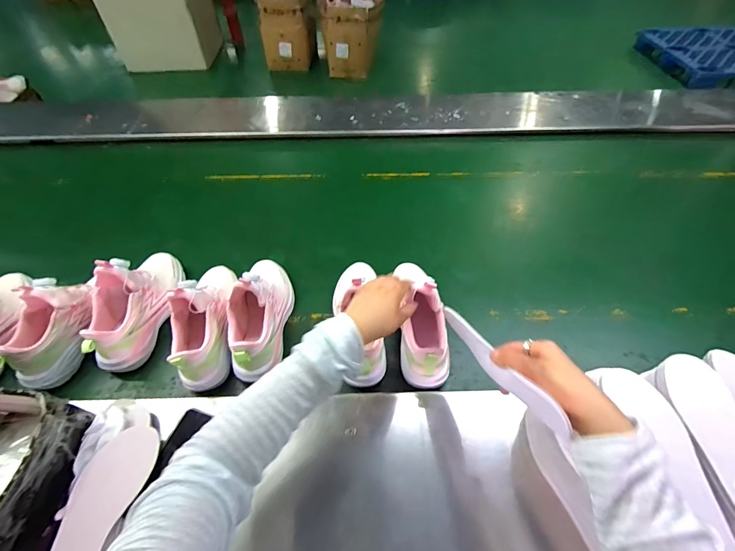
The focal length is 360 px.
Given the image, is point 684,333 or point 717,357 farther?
point 684,333

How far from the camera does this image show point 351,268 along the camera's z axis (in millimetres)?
711

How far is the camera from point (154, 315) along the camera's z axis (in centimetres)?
65.6

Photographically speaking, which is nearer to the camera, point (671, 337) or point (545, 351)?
point (545, 351)

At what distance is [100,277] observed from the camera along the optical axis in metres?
0.605

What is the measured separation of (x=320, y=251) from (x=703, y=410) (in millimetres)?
684

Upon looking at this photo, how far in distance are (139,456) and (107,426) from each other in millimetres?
64

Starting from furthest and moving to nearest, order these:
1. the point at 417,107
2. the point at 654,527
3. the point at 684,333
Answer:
the point at 417,107
the point at 684,333
the point at 654,527

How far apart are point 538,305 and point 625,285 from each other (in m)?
0.210

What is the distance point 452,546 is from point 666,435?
1.331 ft

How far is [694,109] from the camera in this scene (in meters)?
1.113

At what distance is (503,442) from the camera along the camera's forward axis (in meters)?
0.598

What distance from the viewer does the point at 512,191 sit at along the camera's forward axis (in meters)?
0.927

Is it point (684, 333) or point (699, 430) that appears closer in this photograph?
point (699, 430)

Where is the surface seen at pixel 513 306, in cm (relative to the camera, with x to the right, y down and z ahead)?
(28.7, 6.0, 70.6)

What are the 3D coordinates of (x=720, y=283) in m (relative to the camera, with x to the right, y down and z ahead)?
(0.740, 0.015, 0.749)

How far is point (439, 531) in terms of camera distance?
0.652 metres

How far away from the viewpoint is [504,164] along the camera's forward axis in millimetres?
1022

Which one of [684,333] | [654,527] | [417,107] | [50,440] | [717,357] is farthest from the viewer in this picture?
[417,107]

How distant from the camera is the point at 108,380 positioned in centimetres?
61.8

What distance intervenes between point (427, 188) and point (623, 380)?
2.028 feet

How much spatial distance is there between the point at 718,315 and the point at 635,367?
0.713 ft

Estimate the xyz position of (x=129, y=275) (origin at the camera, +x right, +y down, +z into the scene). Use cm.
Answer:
(-41.8, -0.1, 63.1)
